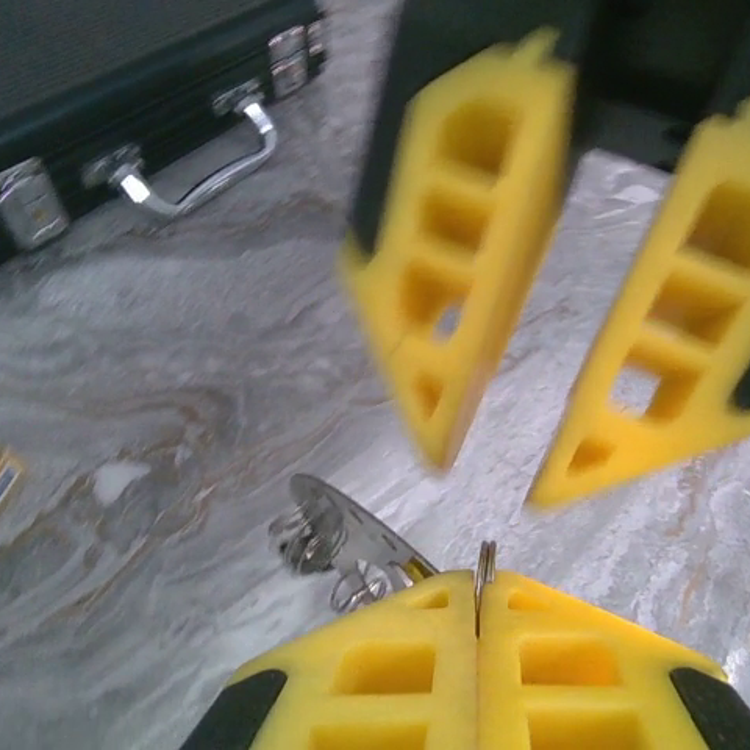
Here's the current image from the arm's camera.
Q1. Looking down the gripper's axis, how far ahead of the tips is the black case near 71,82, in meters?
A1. The fingertips would draw level with the black case near 71,82 after a forward move of 0.274m.

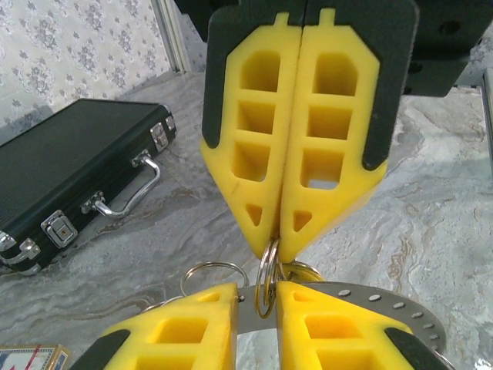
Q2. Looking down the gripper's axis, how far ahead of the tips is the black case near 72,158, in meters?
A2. The fingertips would draw level with the black case near 72,158 after a forward move of 0.292m.

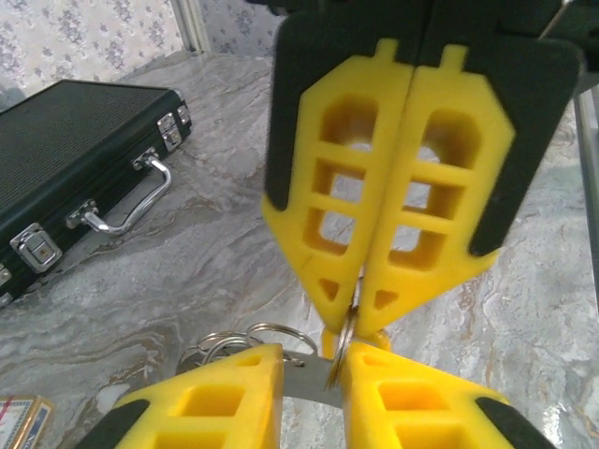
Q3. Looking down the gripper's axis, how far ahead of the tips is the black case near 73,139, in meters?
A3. The fingertips would draw level with the black case near 73,139 after a forward move of 0.304m.

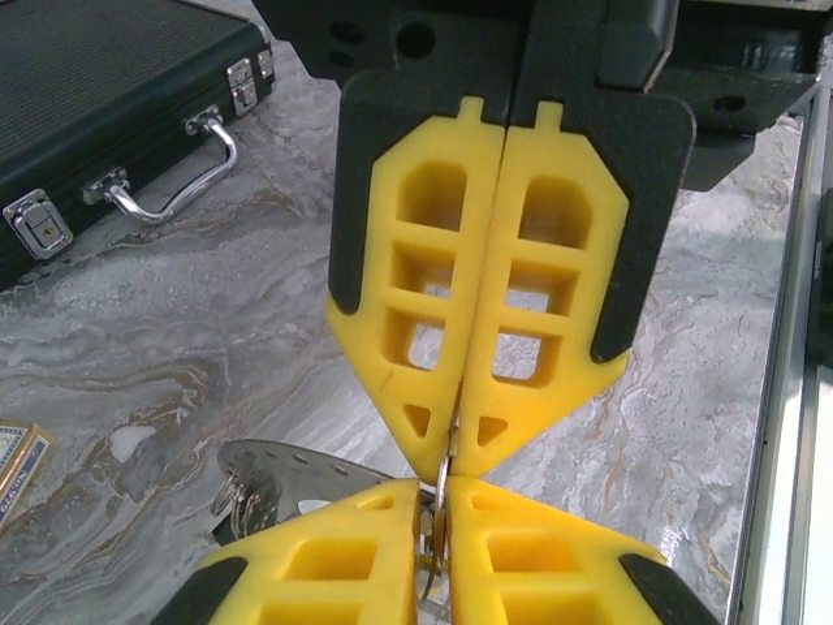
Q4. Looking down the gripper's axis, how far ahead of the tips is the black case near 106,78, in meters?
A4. The fingertips would draw level with the black case near 106,78 after a forward move of 0.319m.

